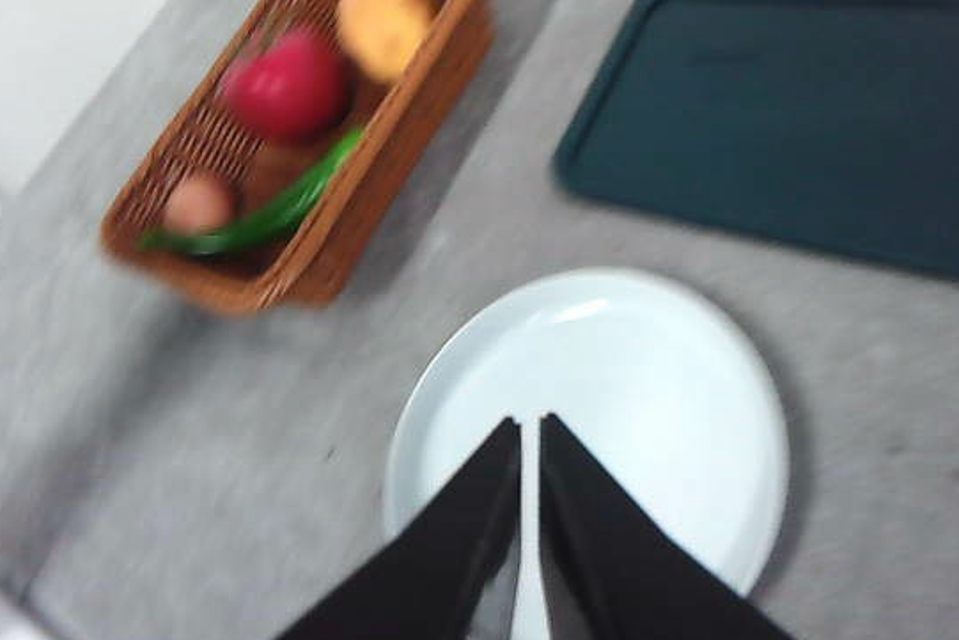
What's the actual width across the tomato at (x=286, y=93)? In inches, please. approximately 3.2 in
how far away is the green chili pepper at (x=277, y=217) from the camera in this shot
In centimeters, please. approximately 50.0 cm
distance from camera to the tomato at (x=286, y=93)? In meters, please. approximately 0.529 m
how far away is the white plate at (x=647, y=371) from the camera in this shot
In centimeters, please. approximately 37.0 cm
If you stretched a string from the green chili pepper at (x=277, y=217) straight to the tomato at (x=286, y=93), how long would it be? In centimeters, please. approximately 8.8 cm
